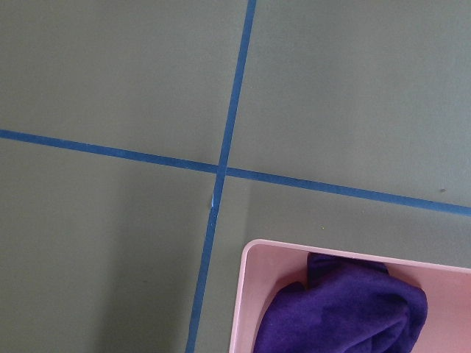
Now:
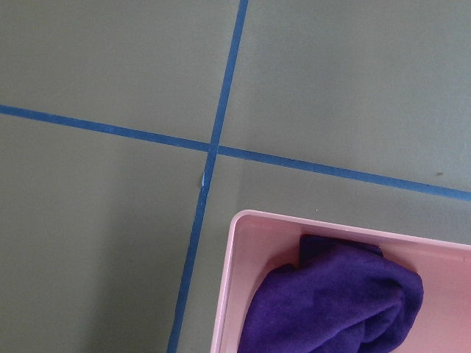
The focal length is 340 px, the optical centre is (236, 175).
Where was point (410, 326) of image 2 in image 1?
[415, 340]
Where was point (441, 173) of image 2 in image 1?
[445, 190]
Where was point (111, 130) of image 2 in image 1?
[122, 154]
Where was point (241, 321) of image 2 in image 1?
[253, 337]
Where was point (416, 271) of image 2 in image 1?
[420, 287]
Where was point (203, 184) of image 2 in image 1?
[213, 206]
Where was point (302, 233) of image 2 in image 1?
[310, 252]
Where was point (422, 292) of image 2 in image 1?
[426, 307]
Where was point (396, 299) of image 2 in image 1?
[401, 315]
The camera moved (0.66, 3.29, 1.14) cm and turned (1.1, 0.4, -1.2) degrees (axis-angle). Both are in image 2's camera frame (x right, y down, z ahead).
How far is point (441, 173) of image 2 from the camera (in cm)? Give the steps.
Match in image 1: (445, 190)
Lens distortion: small
Without the rotation = (445, 190) rotated by (-1.1, -0.4, 1.2) degrees = (442, 201)
Disparity in y = 201 − 173 = 28 px
Pixels from centre = 201 − 175 = 26 px
Depth = (focal length × move down − pixels from centre × move ahead) ÷ disparity = (340 × 3.29 − 26 × 1.14) ÷ 28 = (1118.6 − 29.64) ÷ 28 = 1088.96 ÷ 28 = 38.9 cm
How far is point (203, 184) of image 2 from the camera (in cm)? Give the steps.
Match in image 1: (213, 206)
Lens distortion: small
Without the rotation = (213, 206) rotated by (-1.1, -0.4, 1.2) degrees = (210, 212)
Disparity in y = 212 − 184 = 28 px
Pixels from centre = 212 − 175 = 37 px
Depth = (focal length × move down − pixels from centre × move ahead) ÷ disparity = (340 × 3.29 − 37 × 1.14) ÷ 28 = (1118.6 − 42.18) ÷ 28 = 1076.42 ÷ 28 = 38.4 cm
